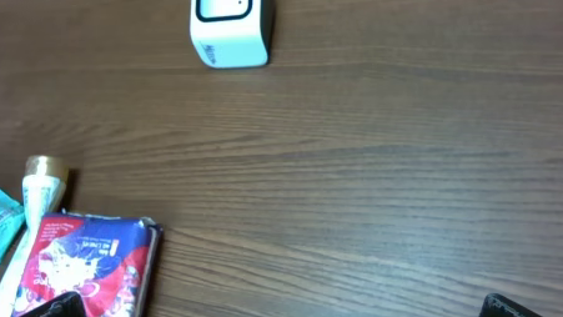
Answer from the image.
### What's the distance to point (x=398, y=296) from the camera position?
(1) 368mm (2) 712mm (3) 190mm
1

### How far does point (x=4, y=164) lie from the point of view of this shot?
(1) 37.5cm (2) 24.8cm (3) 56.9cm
3

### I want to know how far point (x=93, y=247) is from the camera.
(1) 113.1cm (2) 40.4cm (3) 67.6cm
2

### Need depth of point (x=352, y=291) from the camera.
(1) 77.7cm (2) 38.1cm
2

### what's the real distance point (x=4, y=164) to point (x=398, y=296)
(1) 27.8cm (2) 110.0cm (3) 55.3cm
3

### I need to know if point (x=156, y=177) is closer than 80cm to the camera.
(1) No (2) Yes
2

